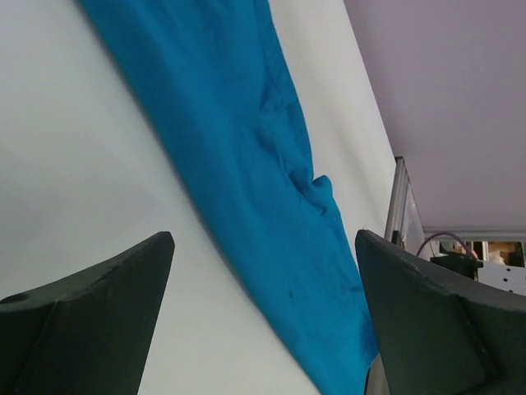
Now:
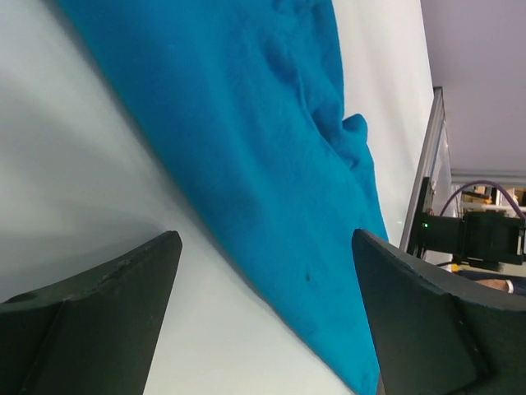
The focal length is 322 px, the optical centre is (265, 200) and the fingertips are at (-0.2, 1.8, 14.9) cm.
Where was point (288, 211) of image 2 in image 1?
[274, 240]
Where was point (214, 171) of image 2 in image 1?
[225, 206]
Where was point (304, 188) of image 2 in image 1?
[284, 225]
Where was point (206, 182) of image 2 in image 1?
[219, 212]
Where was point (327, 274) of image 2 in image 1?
[306, 295]
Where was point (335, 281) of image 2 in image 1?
[313, 302]
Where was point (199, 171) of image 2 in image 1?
[215, 205]
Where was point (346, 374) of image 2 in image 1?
[324, 384]
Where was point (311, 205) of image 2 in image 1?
[290, 238]
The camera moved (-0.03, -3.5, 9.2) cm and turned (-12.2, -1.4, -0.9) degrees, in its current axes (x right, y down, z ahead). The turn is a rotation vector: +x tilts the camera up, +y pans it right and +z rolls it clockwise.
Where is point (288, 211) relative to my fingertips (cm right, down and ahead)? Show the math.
In image 1: (274, 240)
Lens distortion: small
Without the rotation = (274, 240) rotated by (12.2, 1.4, 0.9) degrees = (282, 171)
Disparity in y = 171 − 211 = -40 px
Pixels from centre = 171 − 200 = -29 px
Depth = (focal length × move down − pixels from centre × move ahead) ÷ disparity = (322 × (-3.5) − (-29) × 9.2) ÷ (-40) = (-1127 − (-266.8)) ÷ (-40) = -860.2 ÷ (-40) = 21.5 cm
Right of the camera = (x − centre x) × depth ÷ focal length = (288 − 265) × 21.5 ÷ 322 = 1.5 cm
Down from the camera = (y − centre y) × depth ÷ focal length = (211 − 200) × 21.5 ÷ 322 = 0.7 cm
Offset = (right, down, depth) − fingertips = (1.5, 0.7, 21.5) − (-0.2, 1.8, 14.9) = (1.7, -1.1, 6.6) cm
Between the fingers? no
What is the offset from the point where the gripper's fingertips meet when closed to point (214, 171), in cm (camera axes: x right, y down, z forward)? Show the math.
In image 1: (225, 206)
Lens distortion: small
Without the rotation = (225, 206) rotated by (12.2, 1.4, 0.9) degrees = (233, 136)
Disparity in y = 136 − 171 = -35 px
Pixels from centre = 136 − 200 = -64 px
Depth = (focal length × move down − pixels from centre × move ahead) ÷ disparity = (322 × (-3.5) − (-64) × 9.2) ÷ (-35) = (-1127 − (-588.8)) ÷ (-35) = -538.2 ÷ (-35) = 15.4 cm
Right of the camera = (x − centre x) × depth ÷ focal length = (214 − 265) × 15.4 ÷ 322 = -2.4 cm
Down from the camera = (y − centre y) × depth ÷ focal length = (171 − 200) × 15.4 ÷ 322 = -1.4 cm
Offset = (right, down, depth) − fingertips = (-2.4, -1.4, 15.4) − (-0.2, 1.8, 14.9) = (-2.2, -3.2, 0.5) cm
Between the fingers? no
